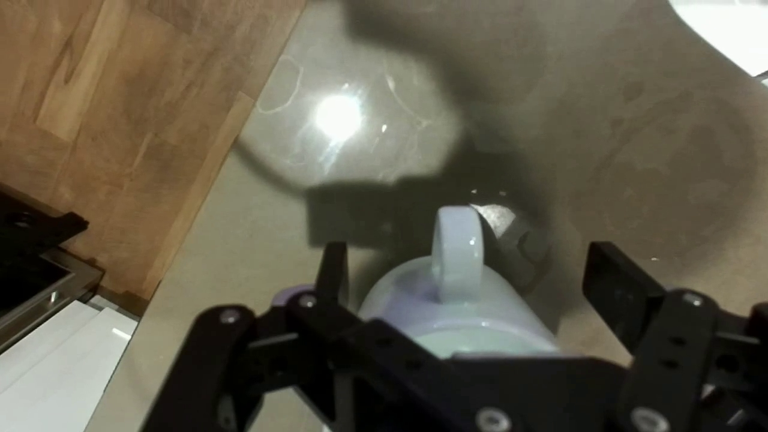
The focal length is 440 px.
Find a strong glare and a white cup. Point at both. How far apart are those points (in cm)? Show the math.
Strong glare: at (338, 117), depth ≈ 18.1 cm
White cup: at (407, 299), depth ≈ 15.7 cm
Difference across the image ≈ 7.6 cm
Depth difference = 18.1 - 15.7 = 2.4 cm
Total distance = √(difference across the image² + depth difference²) = √(7.6² + 2.4²) = 8.0 cm
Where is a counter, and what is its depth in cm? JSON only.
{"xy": [264, 227], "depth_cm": 19.7}
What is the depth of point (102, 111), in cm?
109.4
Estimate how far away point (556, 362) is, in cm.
9.2
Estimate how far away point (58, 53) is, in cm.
105.2
